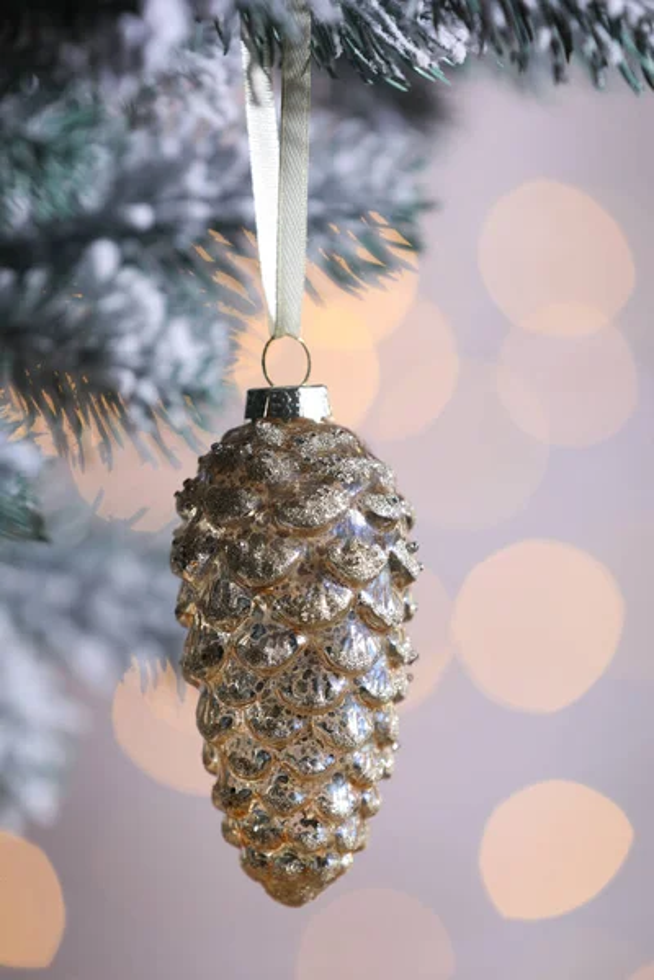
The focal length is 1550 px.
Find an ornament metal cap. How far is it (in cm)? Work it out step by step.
Pixel: (288, 402)
Edges: (246, 404), (327, 402)
Apparent size = √((327 - 246)² + (404 - 402)²) = 81 px
True size ≈ 1.7 cm
Depth = focal length · true size / apparent size = 1550 · 1.7 / 81 = 32.5 cm
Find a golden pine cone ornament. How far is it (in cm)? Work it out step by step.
Pixel: (295, 636)
Edges: (290, 391), (300, 900)
Apparent size = √((300 - 290)² + (900 - 391)²) = 509 px
True size ≈ 10.2 cm
Depth = focal length · true size / apparent size = 1550 · 10.2 / 509 = 31.1 cm
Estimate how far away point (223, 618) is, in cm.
30.6
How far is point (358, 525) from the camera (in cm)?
30.9
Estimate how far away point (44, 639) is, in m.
0.354
